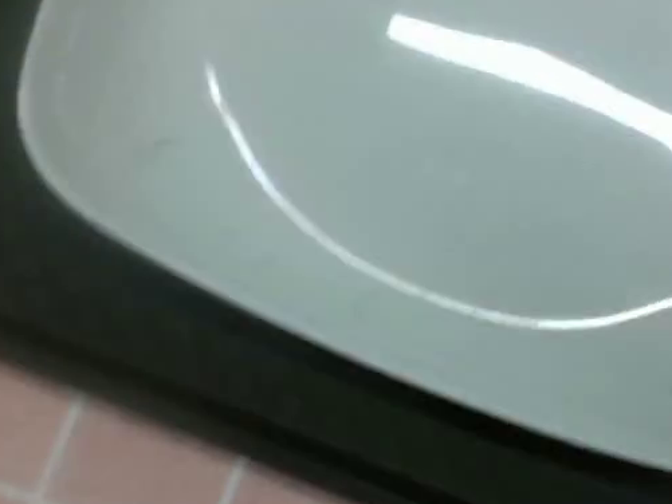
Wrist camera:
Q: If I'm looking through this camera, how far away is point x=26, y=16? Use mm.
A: 348 mm
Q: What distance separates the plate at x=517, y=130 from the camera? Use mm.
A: 344 mm
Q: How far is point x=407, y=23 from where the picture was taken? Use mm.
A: 346 mm
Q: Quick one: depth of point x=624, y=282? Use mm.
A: 341 mm
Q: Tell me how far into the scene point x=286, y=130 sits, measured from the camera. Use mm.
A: 344 mm
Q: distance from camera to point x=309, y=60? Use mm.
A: 345 mm
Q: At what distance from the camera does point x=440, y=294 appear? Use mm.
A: 339 mm
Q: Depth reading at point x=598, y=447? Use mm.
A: 331 mm
